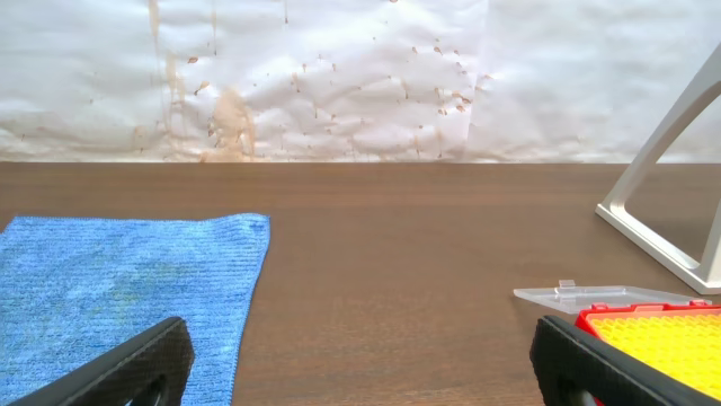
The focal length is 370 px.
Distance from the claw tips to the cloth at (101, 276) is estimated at 35.7 cm.
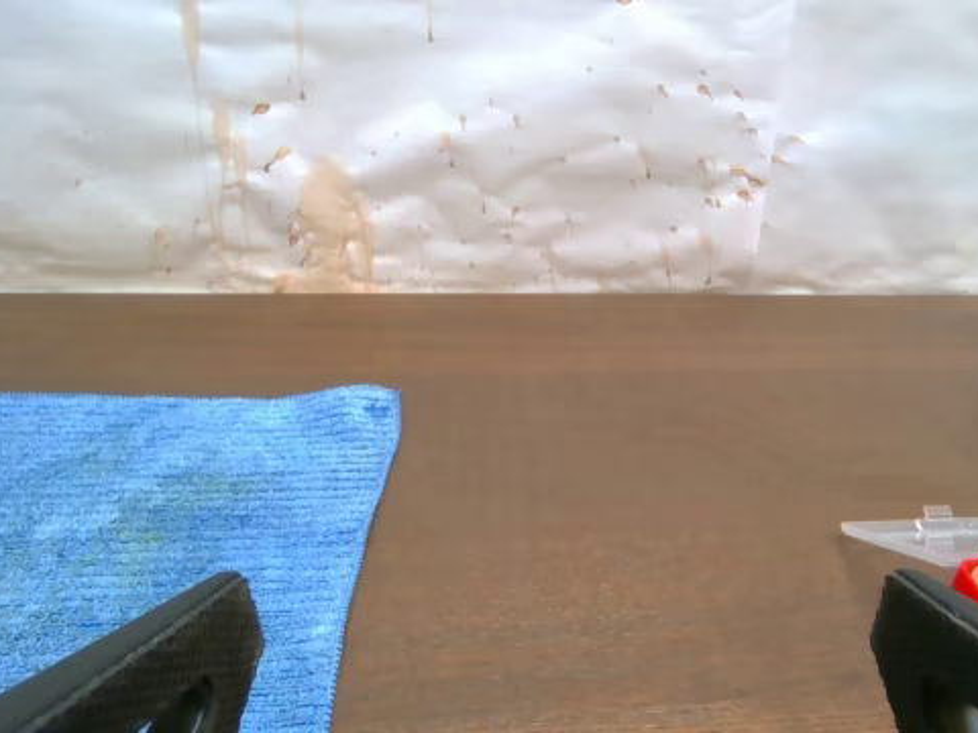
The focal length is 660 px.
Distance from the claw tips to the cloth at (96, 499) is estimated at 35.7 cm.
